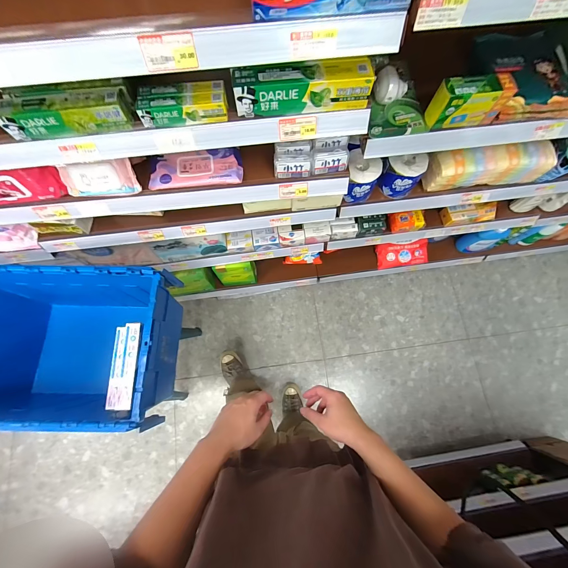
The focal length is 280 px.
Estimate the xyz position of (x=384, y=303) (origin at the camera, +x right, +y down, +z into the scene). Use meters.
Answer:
(0.605, 0.117, 1.675)

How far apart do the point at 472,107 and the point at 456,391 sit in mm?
1526

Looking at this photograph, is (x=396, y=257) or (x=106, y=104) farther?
(x=396, y=257)

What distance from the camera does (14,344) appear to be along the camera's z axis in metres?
1.024

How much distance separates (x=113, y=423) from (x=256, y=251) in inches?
28.69

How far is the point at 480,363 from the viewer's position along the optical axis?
160.3 cm

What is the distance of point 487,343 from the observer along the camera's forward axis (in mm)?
1626

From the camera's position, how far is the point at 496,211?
116.6cm

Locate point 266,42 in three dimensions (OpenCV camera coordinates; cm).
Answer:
(-2.4, -32.7, 37.9)

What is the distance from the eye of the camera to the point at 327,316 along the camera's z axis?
5.397 feet

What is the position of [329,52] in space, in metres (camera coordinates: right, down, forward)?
(0.064, -0.327, 0.395)

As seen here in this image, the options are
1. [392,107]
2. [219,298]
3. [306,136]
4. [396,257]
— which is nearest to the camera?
[306,136]

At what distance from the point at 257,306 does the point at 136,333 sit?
0.941 meters

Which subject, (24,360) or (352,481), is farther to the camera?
(24,360)

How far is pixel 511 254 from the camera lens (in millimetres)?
1661

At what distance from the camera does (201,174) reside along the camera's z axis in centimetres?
66.5

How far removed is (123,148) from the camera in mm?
525

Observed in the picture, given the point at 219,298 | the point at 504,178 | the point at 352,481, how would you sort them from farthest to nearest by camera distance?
the point at 219,298 > the point at 504,178 > the point at 352,481

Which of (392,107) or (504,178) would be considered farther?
(504,178)

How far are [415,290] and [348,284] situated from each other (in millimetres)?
409

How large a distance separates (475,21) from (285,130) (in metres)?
0.304

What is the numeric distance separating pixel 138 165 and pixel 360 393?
1.536m

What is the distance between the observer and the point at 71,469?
149.5 cm
